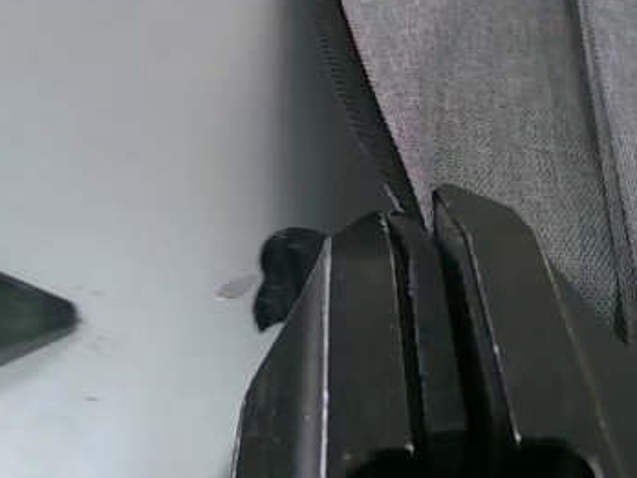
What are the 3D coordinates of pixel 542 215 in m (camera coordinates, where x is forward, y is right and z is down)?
(0.102, 0.032, -0.003)

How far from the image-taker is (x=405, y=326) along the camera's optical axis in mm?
68

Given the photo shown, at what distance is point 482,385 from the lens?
0.202ft

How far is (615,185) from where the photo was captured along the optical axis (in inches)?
3.88

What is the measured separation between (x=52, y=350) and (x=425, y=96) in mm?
75

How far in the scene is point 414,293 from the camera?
2.82 inches

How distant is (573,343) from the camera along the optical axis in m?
0.063

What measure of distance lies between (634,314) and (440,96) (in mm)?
47

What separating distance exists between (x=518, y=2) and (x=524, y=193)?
0.158 ft

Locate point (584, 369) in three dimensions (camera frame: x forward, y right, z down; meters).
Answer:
(0.061, 0.022, 0.011)

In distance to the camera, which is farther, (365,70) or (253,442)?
(365,70)

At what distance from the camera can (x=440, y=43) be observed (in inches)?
4.86

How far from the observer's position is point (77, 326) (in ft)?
0.412

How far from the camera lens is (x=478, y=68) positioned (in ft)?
0.395

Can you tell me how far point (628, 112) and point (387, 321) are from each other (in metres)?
0.061

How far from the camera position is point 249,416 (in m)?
0.065

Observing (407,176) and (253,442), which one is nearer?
(253,442)

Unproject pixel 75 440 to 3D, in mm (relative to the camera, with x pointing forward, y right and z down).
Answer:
(115, -37, 31)

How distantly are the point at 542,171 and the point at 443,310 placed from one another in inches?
1.80
